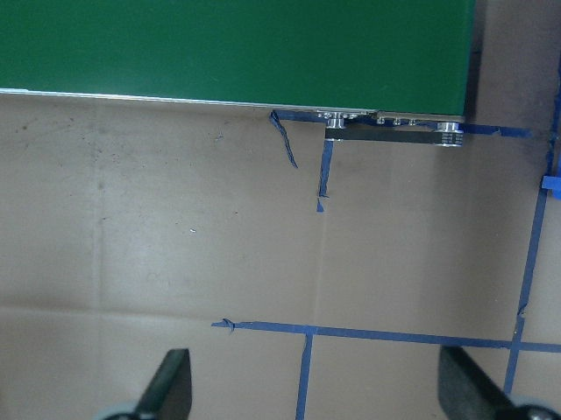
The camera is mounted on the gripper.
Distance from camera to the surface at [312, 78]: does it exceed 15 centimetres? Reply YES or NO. YES
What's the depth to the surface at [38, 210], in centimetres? 45.4 centimetres
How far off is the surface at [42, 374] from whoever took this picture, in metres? 0.484 metres
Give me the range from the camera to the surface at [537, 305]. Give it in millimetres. 460 millimetres
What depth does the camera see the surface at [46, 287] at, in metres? 0.468 metres
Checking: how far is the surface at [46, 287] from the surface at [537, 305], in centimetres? 56.1 centimetres
